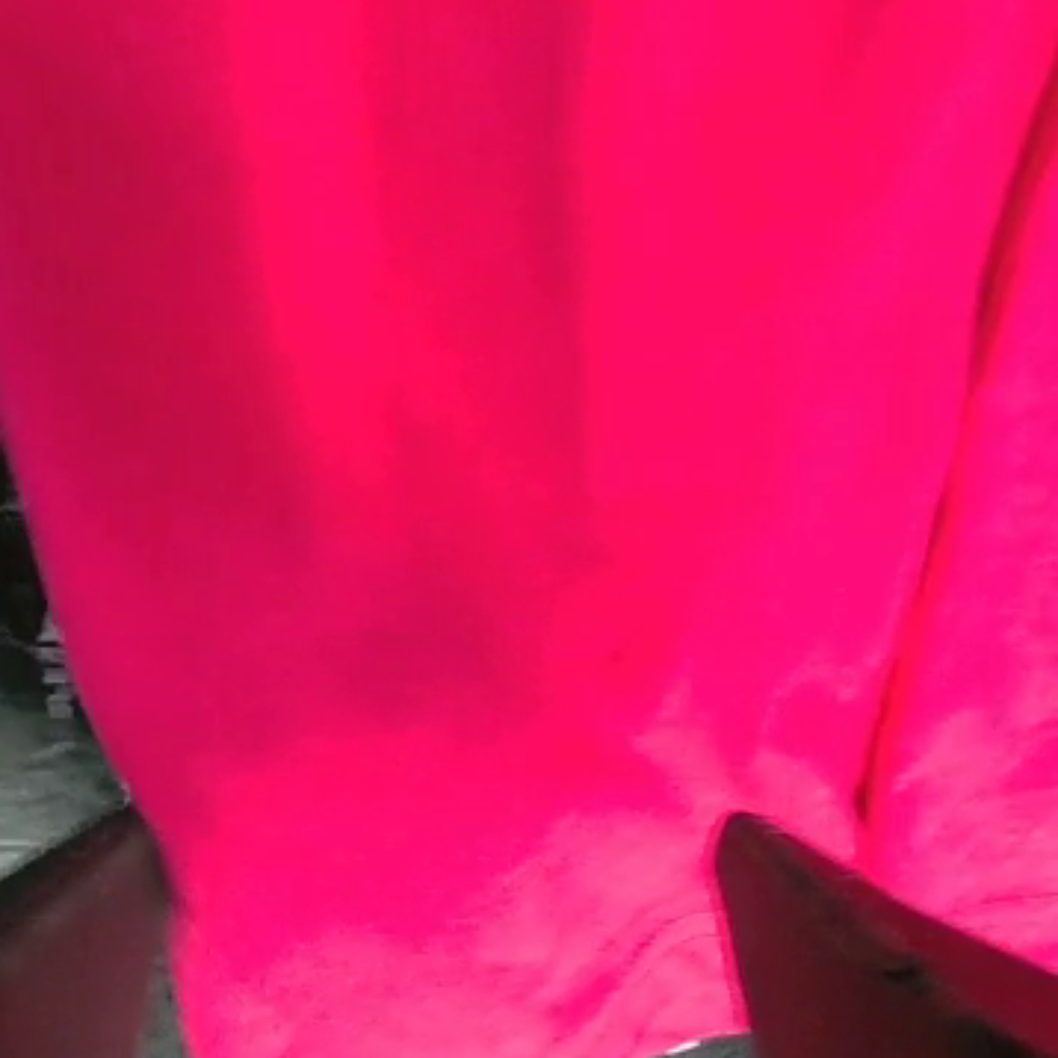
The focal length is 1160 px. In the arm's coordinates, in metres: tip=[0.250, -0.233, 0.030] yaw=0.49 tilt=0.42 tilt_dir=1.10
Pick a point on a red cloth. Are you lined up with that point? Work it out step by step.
Red cloth: at (477, 350)
Spot straight below the gripper: (420, 795)
Gap right in the picture ≈ 0.009 m
Gap up in the picture ≈ 0.059 m
Picture right, in the arm's axes = (cos(yaw), sin(yaw)) = (cos(0.49), sin(0.49)) = (0.882, 0.471)
Picture up, in the arm's axes = (-sin(yaw), cos(yaw)) = (-0.471, 0.882)
Move = gap right × picture right + gap up × picture up = 0.009 × (0.882, 0.471) + 0.059 × (-0.471, 0.882) = (-0.020, 0.056) m
Target = tip + move = (0.250, -0.233) + (-0.020, 0.056) = (0.230, -0.177) m
Length of the move = √((-0.020)² + 0.056²) = 0.059 m
Lined up (within 0.02 m)? 0.059 ≥ 0.02, so no
